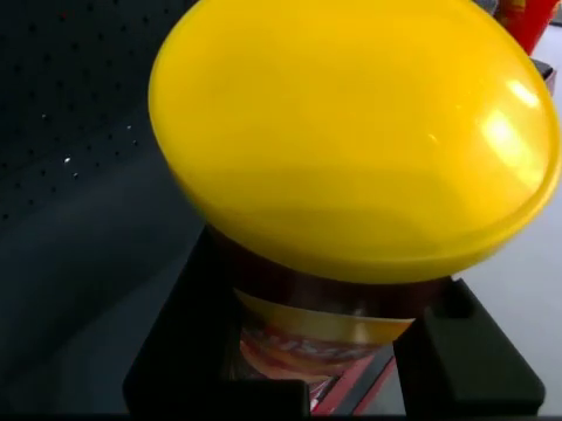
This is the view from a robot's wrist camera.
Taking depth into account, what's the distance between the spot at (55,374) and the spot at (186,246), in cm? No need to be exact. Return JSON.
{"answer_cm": 14}
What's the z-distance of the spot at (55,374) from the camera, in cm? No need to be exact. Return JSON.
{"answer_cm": 28}
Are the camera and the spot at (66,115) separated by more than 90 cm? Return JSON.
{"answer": false}
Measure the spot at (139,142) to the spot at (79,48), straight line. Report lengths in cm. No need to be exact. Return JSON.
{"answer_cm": 12}
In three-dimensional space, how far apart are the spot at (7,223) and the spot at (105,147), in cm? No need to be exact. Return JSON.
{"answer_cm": 12}
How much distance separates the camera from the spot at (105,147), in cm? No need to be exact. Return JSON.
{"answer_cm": 42}
